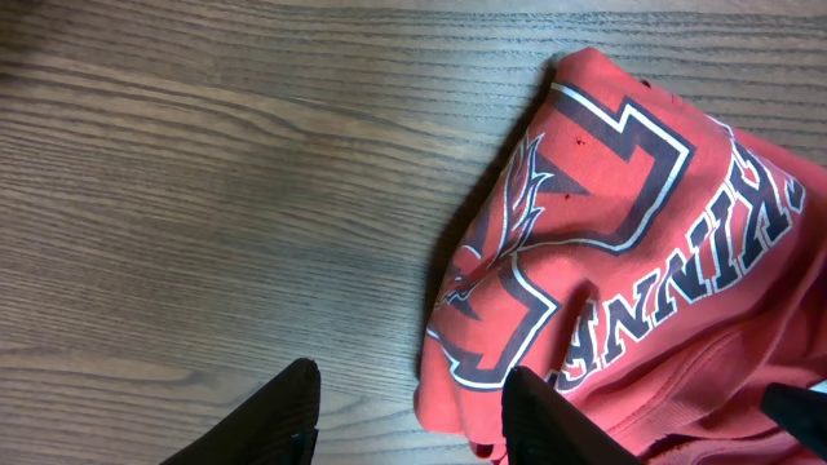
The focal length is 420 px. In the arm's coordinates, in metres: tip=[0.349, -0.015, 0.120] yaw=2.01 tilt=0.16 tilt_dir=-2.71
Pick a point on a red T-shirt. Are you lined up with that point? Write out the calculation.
Red T-shirt: pixel (633, 284)
Spot straight below the gripper: (413, 227)
Error right in the image ~ 0.092 m
Error up in the image ~ -0.010 m
Image right, in the arm's axes = (cos(yaw), sin(yaw)) = (cos(2.01), sin(2.01)) = (-0.425, 0.905)
Image up, in the arm's axes = (-sin(yaw), cos(yaw)) = (-0.905, -0.425)
Move = error right * image right + error up * image up = 0.092 * (-0.425, 0.905) + (-0.010) * (-0.905, -0.425) = (-0.030, 0.088) m
Target = tip + move = (0.349, -0.015) + (-0.030, 0.088) = (0.319, 0.073) m
Distance to move = sqrt((-0.030)**2 + 0.088**2) = 0.093 m
Lined up (within 0.02 m)? 0.093 >= 0.02, so no
